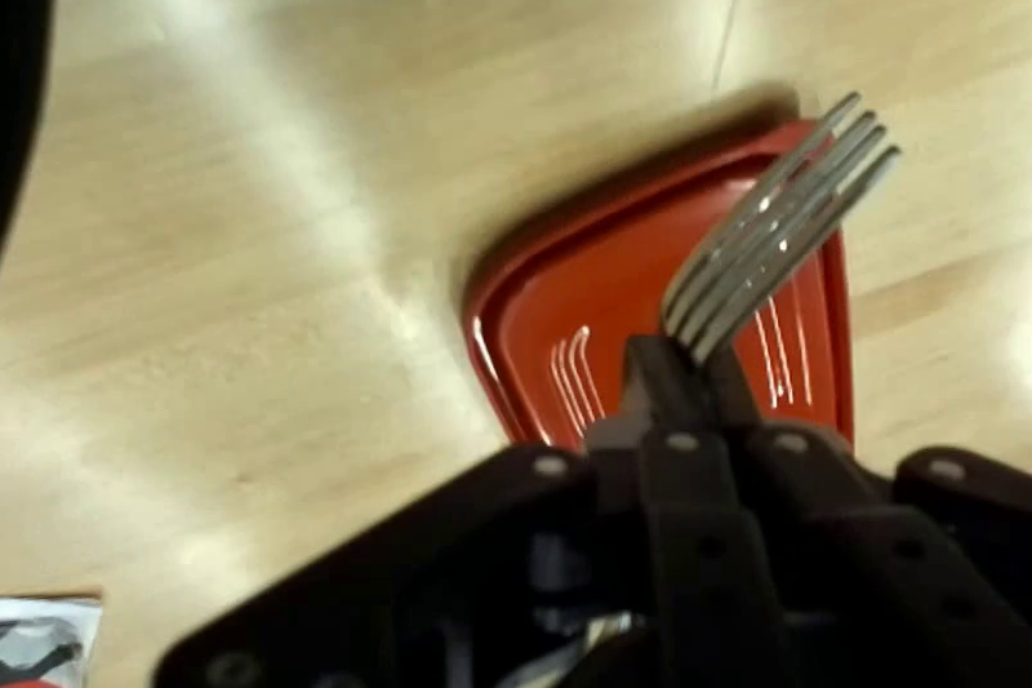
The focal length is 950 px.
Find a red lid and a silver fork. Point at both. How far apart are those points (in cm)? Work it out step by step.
Red lid: pixel (569, 288), depth ≈ 25.7 cm
Silver fork: pixel (769, 232), depth ≈ 15.9 cm
Difference in the image plane ≈ 2.9 cm
Depth difference = 25.7 - 15.9 = 9.8 cm
Total distance = sqrt(difference in the image plane^2 + depth difference^2) = sqrt(2.9^2 + 9.8^2) = 10.2 cm
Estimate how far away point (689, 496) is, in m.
0.112
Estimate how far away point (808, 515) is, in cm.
10.9
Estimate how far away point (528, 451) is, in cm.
12.2
